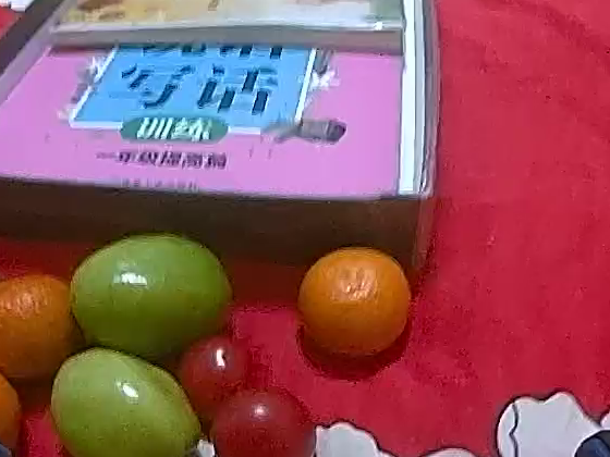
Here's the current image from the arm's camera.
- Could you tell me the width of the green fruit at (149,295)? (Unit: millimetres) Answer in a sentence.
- The green fruit at (149,295) measures 52 mm across.
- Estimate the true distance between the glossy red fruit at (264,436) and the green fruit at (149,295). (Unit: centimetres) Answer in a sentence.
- Measured point to point, the glossy red fruit at (264,436) and the green fruit at (149,295) are 6.2 cm apart.
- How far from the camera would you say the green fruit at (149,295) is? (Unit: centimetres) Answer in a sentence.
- The green fruit at (149,295) sits 21.6 cm from the camera.
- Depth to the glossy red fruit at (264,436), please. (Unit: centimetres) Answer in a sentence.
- The camera is separated from the glossy red fruit at (264,436) by 18.9 cm.
